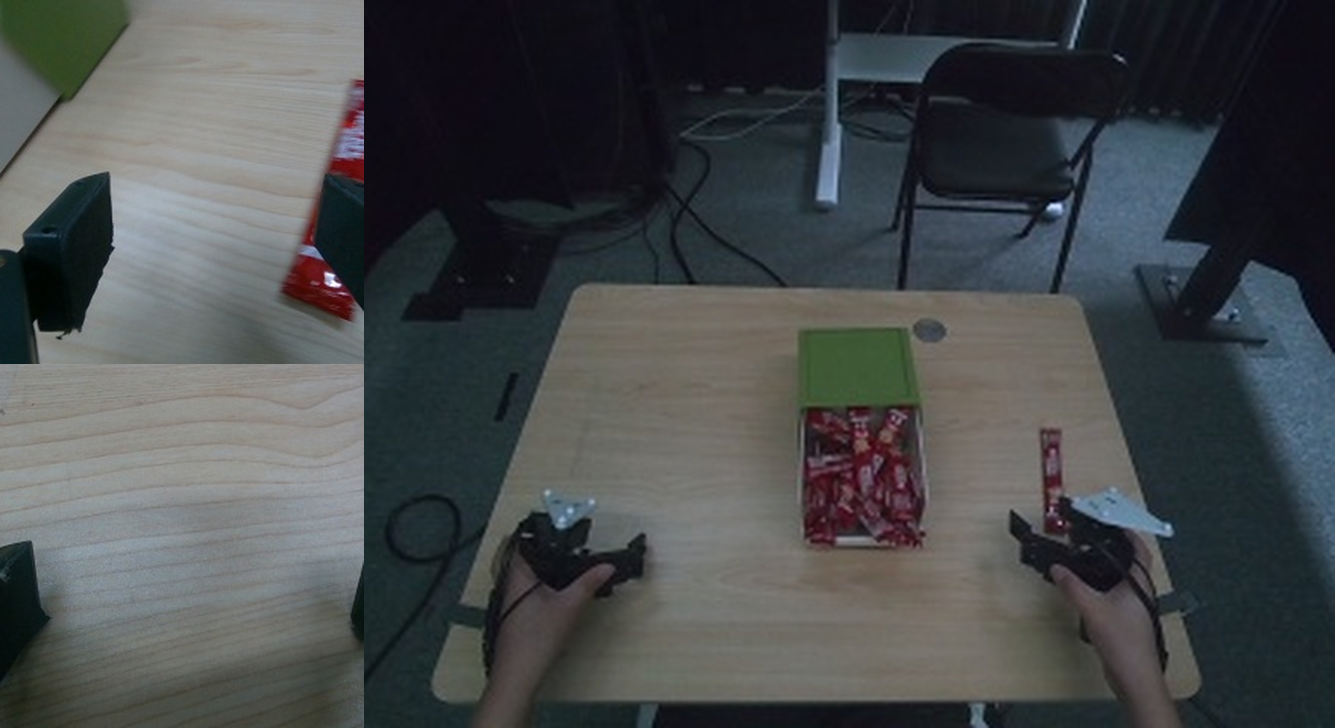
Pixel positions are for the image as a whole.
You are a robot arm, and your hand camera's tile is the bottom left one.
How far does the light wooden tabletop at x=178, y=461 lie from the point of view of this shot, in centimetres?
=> 12.1 centimetres.
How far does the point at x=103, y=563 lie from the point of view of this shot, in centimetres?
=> 10.4 centimetres.
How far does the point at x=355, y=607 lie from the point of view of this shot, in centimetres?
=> 9.8 centimetres.
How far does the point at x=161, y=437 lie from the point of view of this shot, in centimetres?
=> 12.6 centimetres.
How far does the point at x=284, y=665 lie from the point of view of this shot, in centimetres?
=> 9.3 centimetres.
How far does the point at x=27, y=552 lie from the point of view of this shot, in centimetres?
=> 7.8 centimetres.
